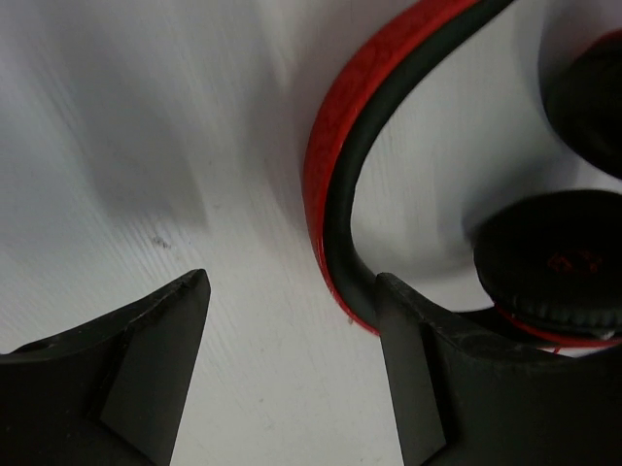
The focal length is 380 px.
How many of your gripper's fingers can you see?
Two
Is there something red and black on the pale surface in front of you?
Yes
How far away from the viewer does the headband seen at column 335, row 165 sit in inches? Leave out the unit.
5.3
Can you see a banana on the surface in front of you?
No
